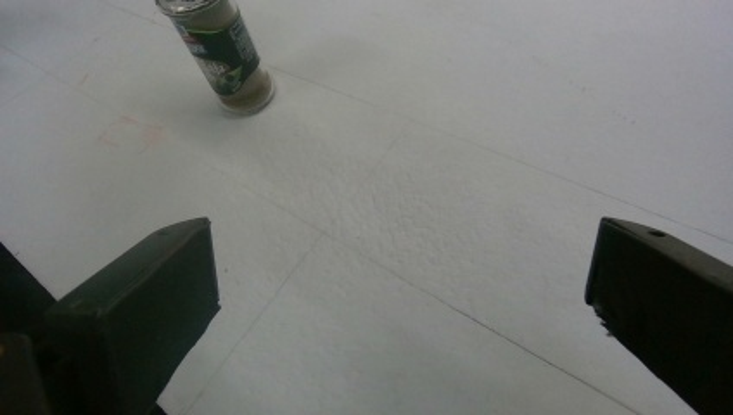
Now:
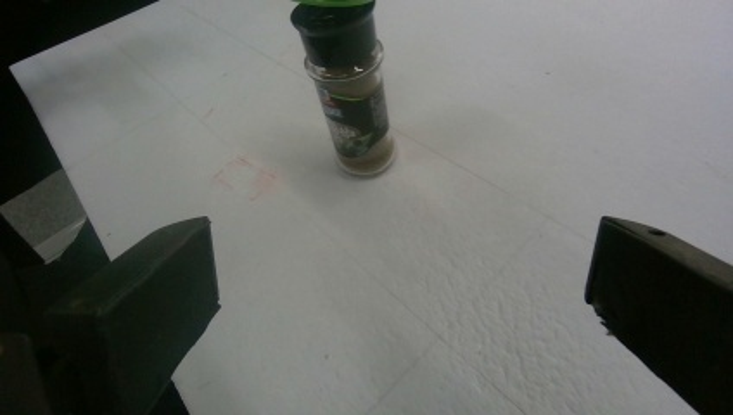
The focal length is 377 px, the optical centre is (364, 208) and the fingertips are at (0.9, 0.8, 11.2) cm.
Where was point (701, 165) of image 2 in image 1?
[530, 59]
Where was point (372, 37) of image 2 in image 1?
out of view
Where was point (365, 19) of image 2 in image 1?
out of view
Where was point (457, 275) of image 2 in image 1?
[336, 181]
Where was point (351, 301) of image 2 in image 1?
[244, 221]
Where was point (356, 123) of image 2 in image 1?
[222, 57]
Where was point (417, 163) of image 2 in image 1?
[295, 93]
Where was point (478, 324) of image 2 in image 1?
[355, 216]
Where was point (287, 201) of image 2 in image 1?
[176, 148]
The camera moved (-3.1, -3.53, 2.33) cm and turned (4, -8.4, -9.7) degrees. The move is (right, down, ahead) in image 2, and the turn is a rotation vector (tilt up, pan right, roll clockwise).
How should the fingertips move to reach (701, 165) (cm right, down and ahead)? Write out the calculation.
Match in image 1: (530, 59)
Lens distortion: small
Without the rotation = (530, 59) rotated by (-4, 8.4, 9.7) degrees = (619, 114)
Parallax in x = 619 - 701 = -82 px
Pixels from centre = 619 - 364 = 255 px
Depth = (focal length × move right - pixels from centre × move ahead) / parallax = (377 × (-3.1) - 255 × 2.33) / (-82) = (-1168.7 - 594.15) / (-82) = -1762.85 / (-82) = 21.5 cm
Right of the camera ≈ 19.4 cm
Down from the camera ≈ -2.5 cm
From the fingertips = (right, down, depth) - fingertips = (19.4, -2.5, 21.5) - (0.9, 0.8, 11.2) = (18.5, -3.3, 10.3) cm
Would closing now pinch that exact spot? no
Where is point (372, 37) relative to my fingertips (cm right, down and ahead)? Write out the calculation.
Match in image 1: out of view, so can't triangulate
Depth by eye ≈ 18.3 cm
Right of the camera = (x - centre x) × depth / focal length = (372 - 364) × 18.3 / 377 = 0.4 cm
Down from the camera = (y - centre y) × depth / focal length = (37 - 208) × 18.3 / 377 = -8.3 cm
From the fingertips = (right, down, depth) - fingertips = (0.4, -8.3, 18.3) - (0.9, 0.8, 11.2) = (-0.5, -9.1, 7.1) cm
Would closing now pinch that exact spot? no
